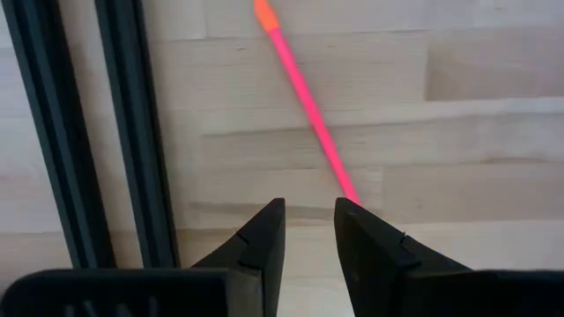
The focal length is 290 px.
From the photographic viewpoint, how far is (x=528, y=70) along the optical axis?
19.1 centimetres

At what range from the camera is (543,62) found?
19.0 centimetres

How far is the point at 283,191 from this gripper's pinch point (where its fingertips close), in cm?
11.0

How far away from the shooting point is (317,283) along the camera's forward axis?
0.242 m

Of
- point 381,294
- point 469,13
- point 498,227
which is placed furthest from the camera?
point 498,227

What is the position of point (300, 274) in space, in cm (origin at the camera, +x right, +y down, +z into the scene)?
(1.4, 9.5, 24.0)

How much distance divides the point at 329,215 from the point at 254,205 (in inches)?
2.33

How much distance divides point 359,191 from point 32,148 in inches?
9.58

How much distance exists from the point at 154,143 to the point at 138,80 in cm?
4.4

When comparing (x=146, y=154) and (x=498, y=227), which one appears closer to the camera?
(x=146, y=154)

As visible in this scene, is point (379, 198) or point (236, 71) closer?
point (236, 71)

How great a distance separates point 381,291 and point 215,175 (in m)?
0.168

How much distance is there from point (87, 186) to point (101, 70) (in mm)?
85

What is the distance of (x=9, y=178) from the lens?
0.209m

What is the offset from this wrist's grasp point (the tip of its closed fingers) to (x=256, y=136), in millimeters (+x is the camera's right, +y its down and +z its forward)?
(-30, -37, 98)

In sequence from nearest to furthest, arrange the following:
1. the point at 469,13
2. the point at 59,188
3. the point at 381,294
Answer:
the point at 381,294, the point at 469,13, the point at 59,188

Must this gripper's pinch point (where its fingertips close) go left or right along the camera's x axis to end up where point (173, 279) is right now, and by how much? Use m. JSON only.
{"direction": "left", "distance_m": 0.024}

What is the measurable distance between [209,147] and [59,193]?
11.3 cm

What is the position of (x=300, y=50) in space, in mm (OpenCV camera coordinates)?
(10, -74, 190)

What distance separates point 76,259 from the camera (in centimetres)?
21.8

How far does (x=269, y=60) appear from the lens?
192 mm

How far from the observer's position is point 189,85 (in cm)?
19.8

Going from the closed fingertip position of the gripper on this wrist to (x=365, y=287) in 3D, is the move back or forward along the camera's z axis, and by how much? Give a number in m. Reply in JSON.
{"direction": "back", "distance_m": 0.035}

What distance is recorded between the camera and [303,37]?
0.188m

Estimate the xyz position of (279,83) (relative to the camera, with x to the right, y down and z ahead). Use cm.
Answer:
(-0.3, -5.4, 19.6)

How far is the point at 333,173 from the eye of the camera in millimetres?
214

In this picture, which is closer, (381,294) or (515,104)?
(381,294)
